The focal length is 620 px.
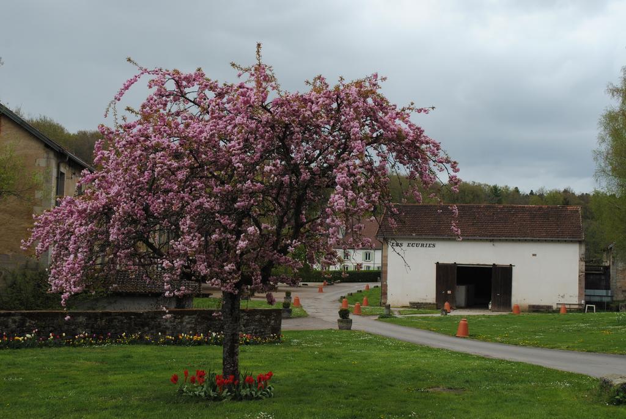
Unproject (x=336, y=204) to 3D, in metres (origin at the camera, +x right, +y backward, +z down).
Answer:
(0.38, -9.99, -0.08)

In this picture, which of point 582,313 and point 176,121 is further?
point 582,313

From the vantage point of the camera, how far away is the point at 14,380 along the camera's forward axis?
1394cm

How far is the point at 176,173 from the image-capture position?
1135cm

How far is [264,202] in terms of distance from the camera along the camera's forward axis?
1220 cm

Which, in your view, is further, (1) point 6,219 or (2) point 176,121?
(1) point 6,219

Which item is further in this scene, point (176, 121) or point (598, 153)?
point (598, 153)

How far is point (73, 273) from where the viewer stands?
35.7 ft

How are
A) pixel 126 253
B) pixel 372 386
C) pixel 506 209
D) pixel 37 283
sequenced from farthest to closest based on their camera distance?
1. pixel 506 209
2. pixel 37 283
3. pixel 372 386
4. pixel 126 253

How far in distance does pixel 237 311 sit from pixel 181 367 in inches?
179

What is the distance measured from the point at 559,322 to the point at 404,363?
15717mm

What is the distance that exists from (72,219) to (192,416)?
13.4 ft

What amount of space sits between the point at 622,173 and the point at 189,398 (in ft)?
127

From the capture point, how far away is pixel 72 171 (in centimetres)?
3105

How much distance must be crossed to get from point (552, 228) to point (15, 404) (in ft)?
121

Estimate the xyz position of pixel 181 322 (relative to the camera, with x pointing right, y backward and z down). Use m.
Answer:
(-4.46, -21.25, 3.86)

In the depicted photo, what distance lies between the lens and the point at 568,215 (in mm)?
42312

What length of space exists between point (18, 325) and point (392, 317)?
20.7 meters

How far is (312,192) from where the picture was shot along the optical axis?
39.2ft

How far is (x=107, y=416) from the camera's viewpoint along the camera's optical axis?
10859 millimetres

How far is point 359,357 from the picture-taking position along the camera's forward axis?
61.7ft

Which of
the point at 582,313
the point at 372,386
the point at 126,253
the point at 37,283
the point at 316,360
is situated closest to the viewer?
the point at 126,253

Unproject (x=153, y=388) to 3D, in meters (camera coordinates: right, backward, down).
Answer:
(-3.39, -13.28, 3.81)
